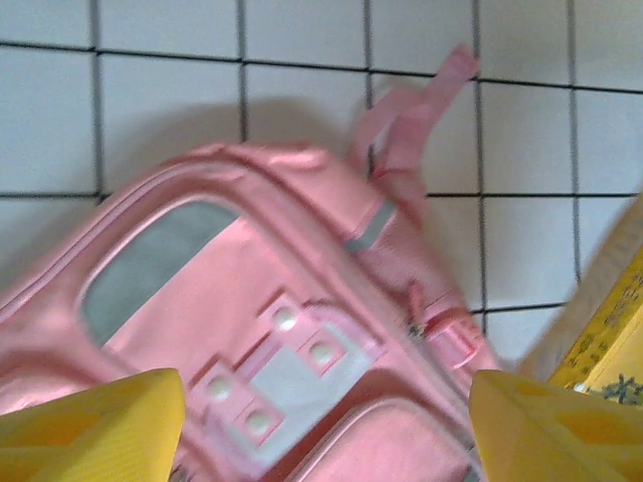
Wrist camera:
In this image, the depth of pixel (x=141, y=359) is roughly 23 cm.
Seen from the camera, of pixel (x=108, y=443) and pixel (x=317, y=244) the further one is pixel (x=317, y=244).
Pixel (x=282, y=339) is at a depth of 25 cm.
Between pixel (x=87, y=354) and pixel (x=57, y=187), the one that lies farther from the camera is pixel (x=57, y=187).
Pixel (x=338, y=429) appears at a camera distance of 26 cm.
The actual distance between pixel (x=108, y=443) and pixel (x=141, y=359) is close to 19 cm.
